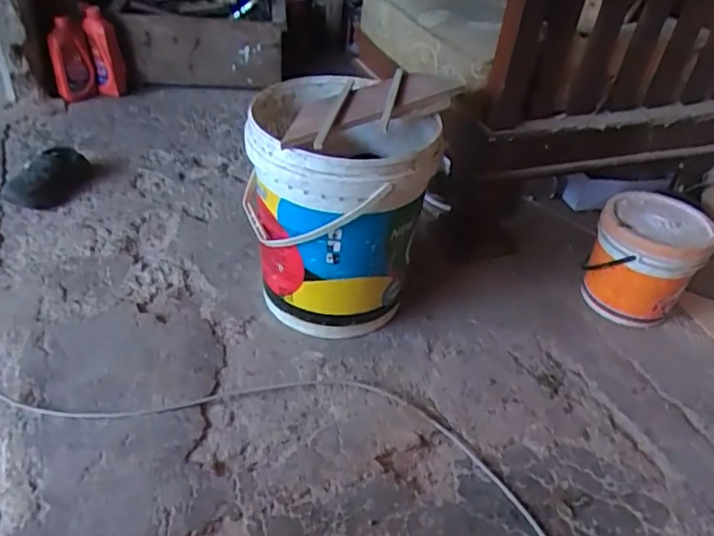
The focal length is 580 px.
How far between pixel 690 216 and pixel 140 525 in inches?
41.48

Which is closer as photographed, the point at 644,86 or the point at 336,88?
the point at 336,88

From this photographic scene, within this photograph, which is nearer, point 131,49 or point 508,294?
point 508,294

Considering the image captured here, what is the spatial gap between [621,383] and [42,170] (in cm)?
122.8

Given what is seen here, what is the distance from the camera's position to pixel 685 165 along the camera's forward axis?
1.37m

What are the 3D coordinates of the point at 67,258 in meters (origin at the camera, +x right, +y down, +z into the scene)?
(-0.561, -0.019, 1.133)

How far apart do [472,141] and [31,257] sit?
2.946 ft

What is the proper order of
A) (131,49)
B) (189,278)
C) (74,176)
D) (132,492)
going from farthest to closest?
(131,49) → (74,176) → (189,278) → (132,492)

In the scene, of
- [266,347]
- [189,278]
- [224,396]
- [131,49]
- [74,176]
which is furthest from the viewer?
[131,49]

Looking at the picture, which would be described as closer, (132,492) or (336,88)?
(132,492)

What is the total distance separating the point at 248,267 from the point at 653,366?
30.77 inches

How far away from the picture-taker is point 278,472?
2.705 feet

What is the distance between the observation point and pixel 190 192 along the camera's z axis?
4.421ft

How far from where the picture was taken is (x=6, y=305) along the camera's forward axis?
40.44 inches

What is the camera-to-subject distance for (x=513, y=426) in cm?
92.6

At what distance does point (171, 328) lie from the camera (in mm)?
1024

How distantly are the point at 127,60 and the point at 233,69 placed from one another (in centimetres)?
32.6

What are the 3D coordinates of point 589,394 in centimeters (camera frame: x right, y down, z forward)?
(40.0, 21.7, 100.1)

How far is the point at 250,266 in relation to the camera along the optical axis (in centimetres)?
115.2

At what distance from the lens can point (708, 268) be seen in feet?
4.05

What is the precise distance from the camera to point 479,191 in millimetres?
1232

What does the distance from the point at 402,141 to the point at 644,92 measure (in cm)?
61.8

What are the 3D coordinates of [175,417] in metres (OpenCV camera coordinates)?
(-0.273, 0.225, 0.881)
